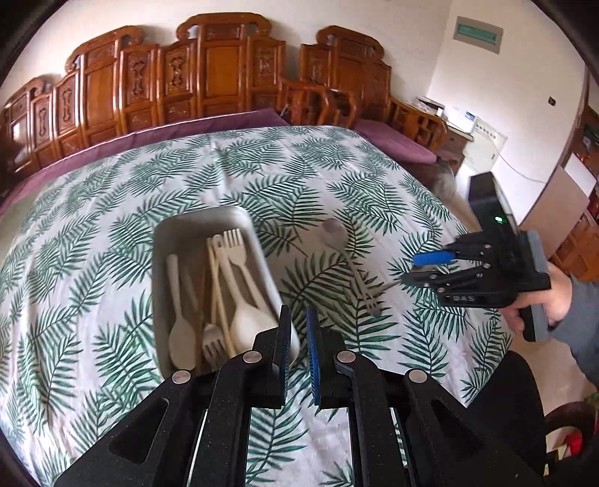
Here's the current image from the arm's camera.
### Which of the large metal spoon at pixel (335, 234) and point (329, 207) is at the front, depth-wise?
the large metal spoon at pixel (335, 234)

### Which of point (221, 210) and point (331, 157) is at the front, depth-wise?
point (221, 210)

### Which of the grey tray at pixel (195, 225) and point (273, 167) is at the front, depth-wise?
the grey tray at pixel (195, 225)

